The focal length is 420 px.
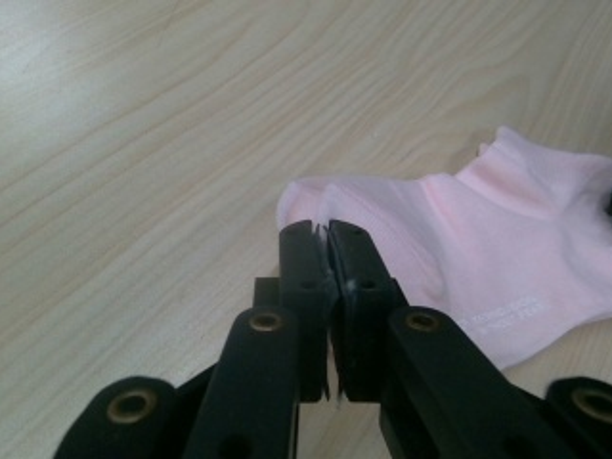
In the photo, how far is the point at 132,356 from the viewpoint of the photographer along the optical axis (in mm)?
135

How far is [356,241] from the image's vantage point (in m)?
0.096

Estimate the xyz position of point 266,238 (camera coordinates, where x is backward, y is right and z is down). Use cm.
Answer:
(-16.5, -1.6, 0.3)

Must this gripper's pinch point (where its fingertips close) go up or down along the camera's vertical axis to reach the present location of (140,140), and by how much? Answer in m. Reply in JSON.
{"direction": "up", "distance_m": 0.045}

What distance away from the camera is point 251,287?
0.506 ft

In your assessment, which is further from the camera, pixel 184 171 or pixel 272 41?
pixel 272 41

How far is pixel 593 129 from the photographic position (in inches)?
9.37

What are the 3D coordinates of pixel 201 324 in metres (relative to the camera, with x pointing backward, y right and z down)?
(-0.144, -0.037, 0.033)

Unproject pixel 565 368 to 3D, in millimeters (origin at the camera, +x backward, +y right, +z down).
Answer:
(-163, 98, 53)

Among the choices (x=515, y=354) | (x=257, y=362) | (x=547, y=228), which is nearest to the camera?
(x=257, y=362)

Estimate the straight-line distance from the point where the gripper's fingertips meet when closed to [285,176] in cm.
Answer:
7.5

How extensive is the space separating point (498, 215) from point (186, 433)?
0.167 metres

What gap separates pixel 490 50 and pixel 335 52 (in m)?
0.100

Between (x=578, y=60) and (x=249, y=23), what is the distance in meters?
0.207

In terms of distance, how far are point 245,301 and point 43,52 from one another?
0.507ft

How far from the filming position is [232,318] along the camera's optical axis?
0.148 metres

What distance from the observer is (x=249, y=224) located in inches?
6.55

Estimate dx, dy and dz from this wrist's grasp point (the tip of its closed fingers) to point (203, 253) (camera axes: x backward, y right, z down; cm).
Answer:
(-4.4, -4.3, 0.3)

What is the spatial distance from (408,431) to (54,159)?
164 mm

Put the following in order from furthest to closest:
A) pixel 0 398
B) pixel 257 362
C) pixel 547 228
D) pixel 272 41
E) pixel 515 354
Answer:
1. pixel 272 41
2. pixel 547 228
3. pixel 515 354
4. pixel 0 398
5. pixel 257 362

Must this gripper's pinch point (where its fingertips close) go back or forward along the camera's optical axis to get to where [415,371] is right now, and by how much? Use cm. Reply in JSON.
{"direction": "back", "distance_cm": 5.1}

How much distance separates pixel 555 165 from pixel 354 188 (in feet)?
0.345

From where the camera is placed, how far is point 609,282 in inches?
7.15

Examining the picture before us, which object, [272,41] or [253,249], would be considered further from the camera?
[272,41]

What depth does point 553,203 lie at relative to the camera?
19.3cm

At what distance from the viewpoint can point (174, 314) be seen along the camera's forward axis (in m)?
0.144
